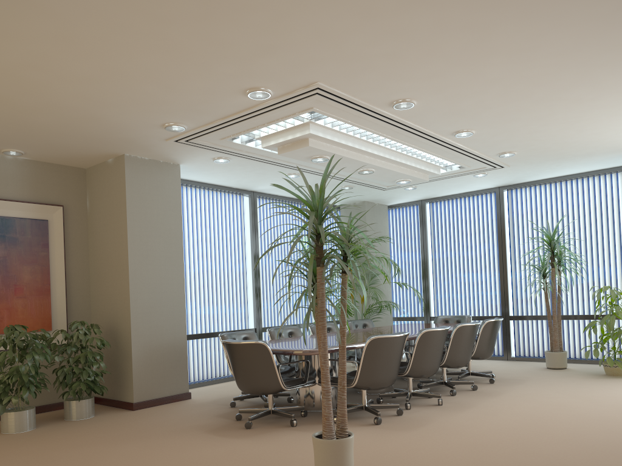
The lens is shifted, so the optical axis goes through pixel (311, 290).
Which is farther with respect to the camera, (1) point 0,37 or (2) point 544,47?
(2) point 544,47

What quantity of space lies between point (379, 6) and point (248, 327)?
20.1ft

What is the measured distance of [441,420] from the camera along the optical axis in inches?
203

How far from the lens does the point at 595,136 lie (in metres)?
6.46

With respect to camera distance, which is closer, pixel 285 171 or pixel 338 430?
pixel 338 430

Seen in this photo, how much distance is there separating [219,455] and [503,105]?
420cm

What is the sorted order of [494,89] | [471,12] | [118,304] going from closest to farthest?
[471,12]
[494,89]
[118,304]

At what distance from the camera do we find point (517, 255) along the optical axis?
30.5 feet

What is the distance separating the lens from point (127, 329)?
636 cm

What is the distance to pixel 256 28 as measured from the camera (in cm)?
357

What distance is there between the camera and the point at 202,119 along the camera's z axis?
528 centimetres

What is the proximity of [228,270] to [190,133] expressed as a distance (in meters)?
3.15

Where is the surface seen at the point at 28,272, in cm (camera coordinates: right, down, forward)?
(-333, -21, 632)

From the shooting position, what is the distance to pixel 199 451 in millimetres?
4434

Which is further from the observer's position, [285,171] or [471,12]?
[285,171]

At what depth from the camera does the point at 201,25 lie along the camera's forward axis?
3499 millimetres

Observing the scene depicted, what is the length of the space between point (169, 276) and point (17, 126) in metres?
2.35

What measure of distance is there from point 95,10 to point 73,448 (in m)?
3.51

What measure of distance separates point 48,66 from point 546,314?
806 cm

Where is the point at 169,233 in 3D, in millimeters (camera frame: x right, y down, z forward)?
(-1796, -710, 6781)

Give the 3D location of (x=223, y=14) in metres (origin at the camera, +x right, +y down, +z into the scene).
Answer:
(-0.55, -1.74, 3.38)

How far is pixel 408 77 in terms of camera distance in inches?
176

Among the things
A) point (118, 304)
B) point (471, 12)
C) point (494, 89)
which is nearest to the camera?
point (471, 12)
